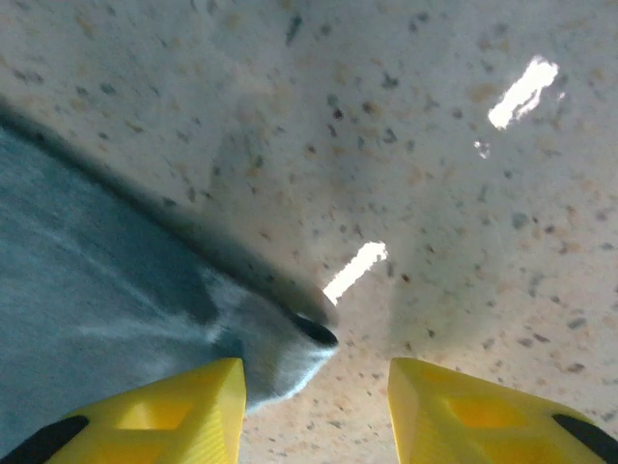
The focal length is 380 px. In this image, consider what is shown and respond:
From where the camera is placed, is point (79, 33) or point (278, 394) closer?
point (79, 33)

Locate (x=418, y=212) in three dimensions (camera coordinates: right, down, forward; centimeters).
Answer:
(2.1, -0.5, 7.5)

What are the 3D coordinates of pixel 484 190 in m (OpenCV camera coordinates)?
(0.033, -0.009, 0.071)

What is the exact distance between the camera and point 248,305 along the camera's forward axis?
0.090 metres

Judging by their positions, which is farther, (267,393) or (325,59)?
(267,393)

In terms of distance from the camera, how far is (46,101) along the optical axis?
7.1cm

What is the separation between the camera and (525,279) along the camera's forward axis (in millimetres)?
81

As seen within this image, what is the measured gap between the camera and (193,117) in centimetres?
7.0

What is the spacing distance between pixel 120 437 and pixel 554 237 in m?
0.086

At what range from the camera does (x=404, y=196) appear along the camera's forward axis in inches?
2.91

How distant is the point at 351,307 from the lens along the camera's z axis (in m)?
0.090

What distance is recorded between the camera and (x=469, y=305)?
8.6 centimetres

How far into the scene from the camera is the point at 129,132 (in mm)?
72

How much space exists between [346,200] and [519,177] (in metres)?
0.032

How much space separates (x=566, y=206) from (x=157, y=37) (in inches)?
3.15

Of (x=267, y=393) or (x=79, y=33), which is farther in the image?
(x=267, y=393)

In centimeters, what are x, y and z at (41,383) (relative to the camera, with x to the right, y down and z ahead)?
(-8.6, 4.7, 11.9)

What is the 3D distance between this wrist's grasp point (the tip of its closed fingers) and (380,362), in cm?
1.8

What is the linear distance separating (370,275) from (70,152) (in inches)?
2.67

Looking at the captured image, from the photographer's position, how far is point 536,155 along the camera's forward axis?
0.067m

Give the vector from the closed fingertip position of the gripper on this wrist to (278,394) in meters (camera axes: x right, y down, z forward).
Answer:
(-0.010, 0.010, 0.012)

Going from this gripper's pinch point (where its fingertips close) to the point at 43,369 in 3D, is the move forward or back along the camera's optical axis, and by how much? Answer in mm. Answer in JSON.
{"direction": "forward", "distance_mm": 22}

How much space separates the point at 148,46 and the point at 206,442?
0.068 m

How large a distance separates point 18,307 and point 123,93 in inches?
2.83

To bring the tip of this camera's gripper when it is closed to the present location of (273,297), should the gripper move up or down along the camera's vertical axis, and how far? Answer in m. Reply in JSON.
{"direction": "up", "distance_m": 0.020}
